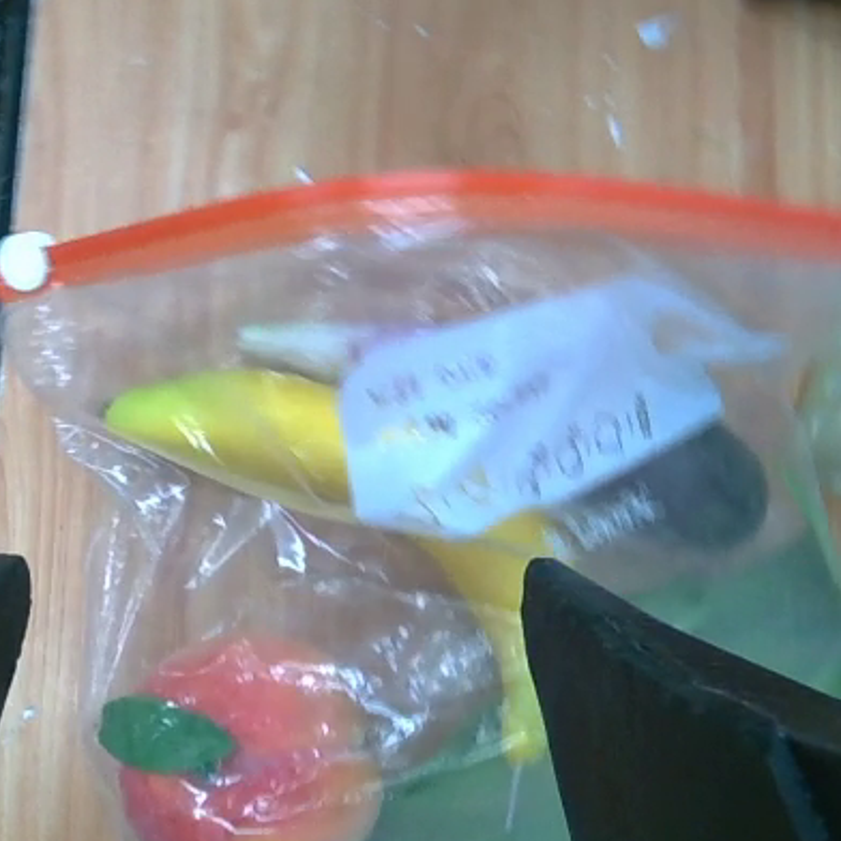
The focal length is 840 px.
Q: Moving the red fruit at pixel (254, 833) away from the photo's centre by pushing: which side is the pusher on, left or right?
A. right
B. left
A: A. right
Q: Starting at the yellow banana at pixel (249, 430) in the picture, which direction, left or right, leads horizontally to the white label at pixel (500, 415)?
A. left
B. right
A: B. right
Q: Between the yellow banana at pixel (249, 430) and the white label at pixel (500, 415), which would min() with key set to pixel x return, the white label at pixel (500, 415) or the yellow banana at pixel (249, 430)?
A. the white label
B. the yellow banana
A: B. the yellow banana
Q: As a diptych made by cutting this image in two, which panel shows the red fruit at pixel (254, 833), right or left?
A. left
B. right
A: A. left
